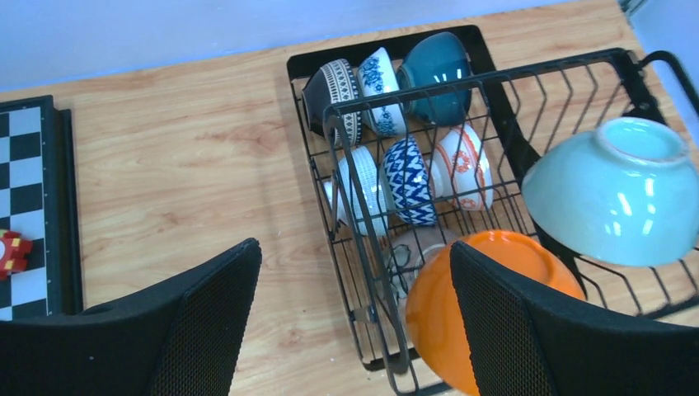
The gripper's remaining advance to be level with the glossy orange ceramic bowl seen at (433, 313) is 0.6cm.
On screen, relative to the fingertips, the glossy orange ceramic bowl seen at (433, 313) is lower.
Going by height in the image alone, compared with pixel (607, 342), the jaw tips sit higher.
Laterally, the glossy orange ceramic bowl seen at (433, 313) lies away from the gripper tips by 4.8cm to the right.
